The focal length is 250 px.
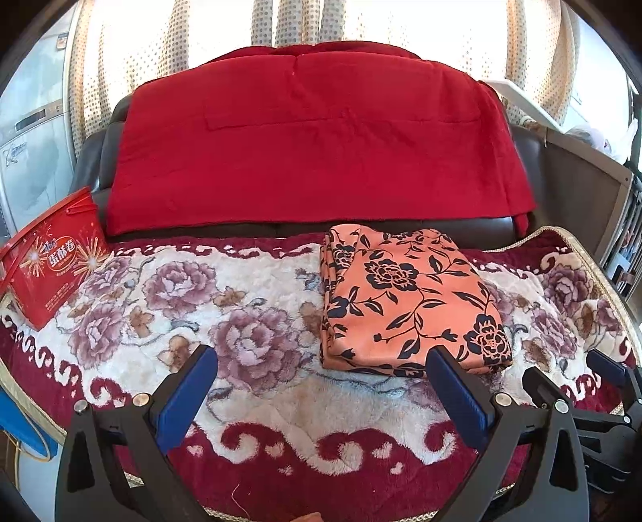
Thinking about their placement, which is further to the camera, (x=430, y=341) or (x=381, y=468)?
(x=430, y=341)

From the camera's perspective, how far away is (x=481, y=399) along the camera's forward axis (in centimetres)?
6.7

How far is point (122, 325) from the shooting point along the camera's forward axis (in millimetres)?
273

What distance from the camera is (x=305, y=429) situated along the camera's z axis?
21.3 cm

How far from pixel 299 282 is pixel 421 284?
184 mm

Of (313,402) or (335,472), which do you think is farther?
(313,402)

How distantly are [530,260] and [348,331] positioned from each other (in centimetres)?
56.7

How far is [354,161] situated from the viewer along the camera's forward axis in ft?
1.616

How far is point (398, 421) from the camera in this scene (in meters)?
0.215

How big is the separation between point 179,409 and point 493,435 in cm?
10.4

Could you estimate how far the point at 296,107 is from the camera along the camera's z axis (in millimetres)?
468

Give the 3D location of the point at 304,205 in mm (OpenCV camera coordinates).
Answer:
(-40, -147, 514)

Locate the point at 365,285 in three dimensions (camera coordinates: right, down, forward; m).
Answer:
(0.052, 0.013, 0.296)

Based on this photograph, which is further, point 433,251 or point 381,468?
point 433,251

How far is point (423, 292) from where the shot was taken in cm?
29.5

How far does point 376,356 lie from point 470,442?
0.559ft

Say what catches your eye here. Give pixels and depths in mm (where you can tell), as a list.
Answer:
- floral plush blanket [249,313]: 343 mm
- folded orange floral garment [413,297]: 288 mm
- red gift box [52,257]
- red quilt [317,148]: 488 mm

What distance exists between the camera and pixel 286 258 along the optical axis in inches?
17.24
